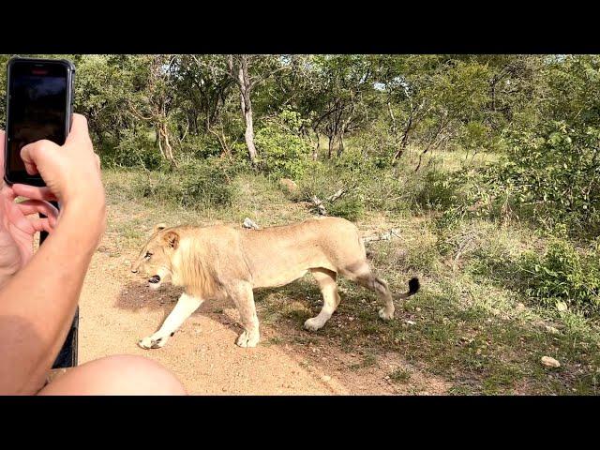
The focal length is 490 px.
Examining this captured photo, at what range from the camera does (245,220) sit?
9.02 m

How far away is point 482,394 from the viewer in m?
4.20

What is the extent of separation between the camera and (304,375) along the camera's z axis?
14.7 feet

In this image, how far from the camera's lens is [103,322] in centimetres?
554

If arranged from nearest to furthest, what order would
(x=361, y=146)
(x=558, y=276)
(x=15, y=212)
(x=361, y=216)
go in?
(x=15, y=212) → (x=558, y=276) → (x=361, y=216) → (x=361, y=146)

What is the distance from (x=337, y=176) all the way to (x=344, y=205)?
5.78 ft

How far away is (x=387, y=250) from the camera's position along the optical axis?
25.3ft

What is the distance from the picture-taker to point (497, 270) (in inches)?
278

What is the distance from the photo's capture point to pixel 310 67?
14.8 meters

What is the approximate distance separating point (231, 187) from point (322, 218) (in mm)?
5532

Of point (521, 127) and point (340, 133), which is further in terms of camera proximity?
point (340, 133)

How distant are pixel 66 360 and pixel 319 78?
14474mm

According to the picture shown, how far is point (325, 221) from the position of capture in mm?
5324

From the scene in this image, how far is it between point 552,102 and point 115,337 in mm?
9786

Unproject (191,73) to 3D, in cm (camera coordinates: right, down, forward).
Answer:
(-352, -492, 1587)

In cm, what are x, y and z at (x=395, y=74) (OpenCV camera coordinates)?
(271, -428, 1388)

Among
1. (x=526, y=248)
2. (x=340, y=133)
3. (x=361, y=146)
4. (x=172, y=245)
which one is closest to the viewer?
(x=172, y=245)

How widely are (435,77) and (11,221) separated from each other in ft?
40.9

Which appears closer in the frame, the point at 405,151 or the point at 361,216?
the point at 361,216

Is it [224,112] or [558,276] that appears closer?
[558,276]

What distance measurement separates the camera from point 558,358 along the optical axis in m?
4.88

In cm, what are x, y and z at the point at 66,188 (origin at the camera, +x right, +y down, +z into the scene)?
(-49, -8, 103)

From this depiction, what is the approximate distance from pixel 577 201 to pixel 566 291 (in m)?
2.38
